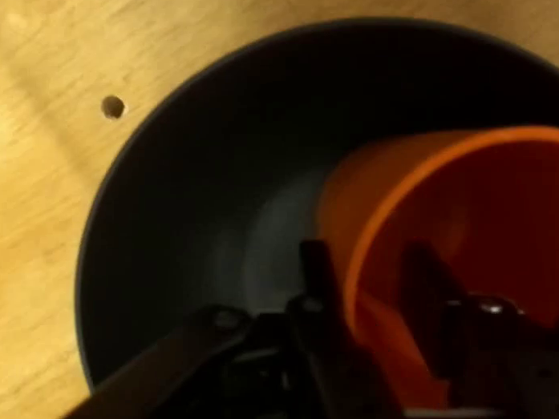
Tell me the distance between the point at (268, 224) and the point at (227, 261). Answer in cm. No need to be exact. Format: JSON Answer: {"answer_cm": 2}
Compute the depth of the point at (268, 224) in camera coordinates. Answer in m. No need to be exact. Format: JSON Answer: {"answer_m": 0.23}
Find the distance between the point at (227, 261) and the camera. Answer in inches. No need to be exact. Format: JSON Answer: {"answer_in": 9}
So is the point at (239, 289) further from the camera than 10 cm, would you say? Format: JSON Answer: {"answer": true}
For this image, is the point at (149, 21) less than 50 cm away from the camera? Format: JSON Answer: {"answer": true}
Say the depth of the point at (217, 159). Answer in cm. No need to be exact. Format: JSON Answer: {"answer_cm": 20}
